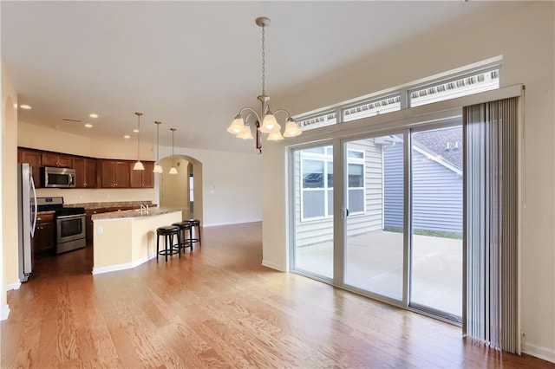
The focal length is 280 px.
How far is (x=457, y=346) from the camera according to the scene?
2.40 m

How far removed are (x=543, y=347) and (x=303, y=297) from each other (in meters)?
2.23

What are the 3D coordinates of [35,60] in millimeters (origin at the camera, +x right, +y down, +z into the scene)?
(-2649, -1365, 3035)

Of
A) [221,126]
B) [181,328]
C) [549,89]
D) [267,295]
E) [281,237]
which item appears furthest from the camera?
[221,126]

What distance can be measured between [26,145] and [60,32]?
16.0 feet

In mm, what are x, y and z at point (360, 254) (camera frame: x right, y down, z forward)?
(1128, 951, 3770)

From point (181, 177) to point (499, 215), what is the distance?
11.0 metres

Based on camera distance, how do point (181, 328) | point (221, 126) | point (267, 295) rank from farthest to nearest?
1. point (221, 126)
2. point (267, 295)
3. point (181, 328)

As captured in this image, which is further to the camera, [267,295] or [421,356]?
[267,295]

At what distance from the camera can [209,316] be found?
3.00 meters

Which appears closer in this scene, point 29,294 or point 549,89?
point 549,89

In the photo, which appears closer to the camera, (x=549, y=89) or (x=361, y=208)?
(x=549, y=89)

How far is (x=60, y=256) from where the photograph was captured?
5641 millimetres

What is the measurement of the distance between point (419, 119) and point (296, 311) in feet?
8.18

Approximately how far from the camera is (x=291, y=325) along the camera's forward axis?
2812mm

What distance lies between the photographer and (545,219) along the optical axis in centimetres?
221

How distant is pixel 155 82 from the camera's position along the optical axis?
373 cm

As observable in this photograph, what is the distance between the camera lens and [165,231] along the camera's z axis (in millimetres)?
5297

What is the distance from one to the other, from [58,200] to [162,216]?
2768mm

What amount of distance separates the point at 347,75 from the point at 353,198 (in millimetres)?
1614

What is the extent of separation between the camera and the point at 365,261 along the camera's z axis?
371cm

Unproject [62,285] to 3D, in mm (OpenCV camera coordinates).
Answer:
(-3108, 1457, 3990)

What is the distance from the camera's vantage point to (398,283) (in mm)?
3299
